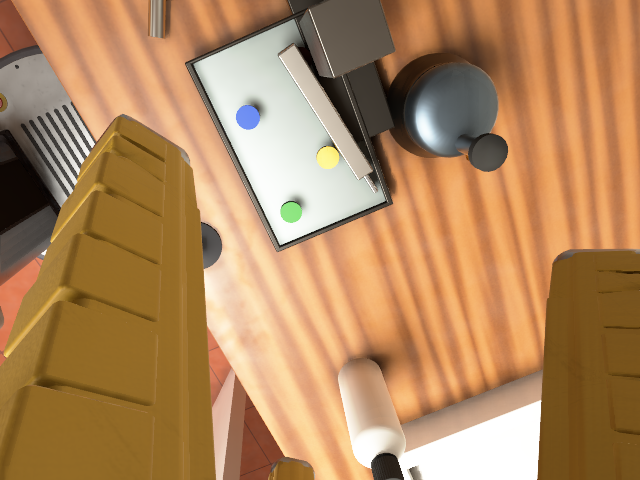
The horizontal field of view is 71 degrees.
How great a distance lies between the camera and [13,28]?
1.201 metres

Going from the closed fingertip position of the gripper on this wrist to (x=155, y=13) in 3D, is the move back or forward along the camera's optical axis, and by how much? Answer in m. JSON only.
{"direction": "forward", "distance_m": 0.289}

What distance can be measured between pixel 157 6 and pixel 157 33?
0.076ft

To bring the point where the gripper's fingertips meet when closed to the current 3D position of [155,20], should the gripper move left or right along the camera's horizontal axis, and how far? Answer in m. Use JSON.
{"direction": "left", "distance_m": 0.163}

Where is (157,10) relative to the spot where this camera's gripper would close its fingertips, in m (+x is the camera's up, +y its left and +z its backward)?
(0.239, 0.160, -0.289)

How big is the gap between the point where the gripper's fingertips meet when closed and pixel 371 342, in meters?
0.482

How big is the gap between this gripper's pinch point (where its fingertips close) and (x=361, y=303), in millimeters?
448

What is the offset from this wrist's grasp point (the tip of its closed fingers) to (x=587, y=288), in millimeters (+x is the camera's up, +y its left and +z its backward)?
(12, -54, 32)

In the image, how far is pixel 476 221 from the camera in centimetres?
55.0

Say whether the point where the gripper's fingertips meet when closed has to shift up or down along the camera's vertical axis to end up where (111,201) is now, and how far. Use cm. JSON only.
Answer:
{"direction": "up", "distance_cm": 2.9}

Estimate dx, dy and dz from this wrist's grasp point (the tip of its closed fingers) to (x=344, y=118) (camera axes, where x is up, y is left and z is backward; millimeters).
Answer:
(151, -19, -337)

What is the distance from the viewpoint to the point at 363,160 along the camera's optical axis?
1.545 ft

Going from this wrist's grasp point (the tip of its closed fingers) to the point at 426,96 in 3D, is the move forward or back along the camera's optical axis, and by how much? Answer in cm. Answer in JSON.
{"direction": "forward", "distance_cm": 29.0}

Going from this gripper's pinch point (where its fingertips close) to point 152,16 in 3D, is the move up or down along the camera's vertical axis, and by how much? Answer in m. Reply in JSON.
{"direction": "up", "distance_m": 0.234}

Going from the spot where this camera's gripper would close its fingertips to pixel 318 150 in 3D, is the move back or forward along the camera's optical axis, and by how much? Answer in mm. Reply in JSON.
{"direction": "forward", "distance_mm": 344}

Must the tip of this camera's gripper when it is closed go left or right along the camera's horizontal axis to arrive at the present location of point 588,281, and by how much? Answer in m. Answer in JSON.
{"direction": "right", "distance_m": 0.055}

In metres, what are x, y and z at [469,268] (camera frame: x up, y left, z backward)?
(-0.036, -0.191, -0.573)

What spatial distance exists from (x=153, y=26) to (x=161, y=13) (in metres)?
0.014

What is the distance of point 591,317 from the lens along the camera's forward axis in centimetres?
9.3
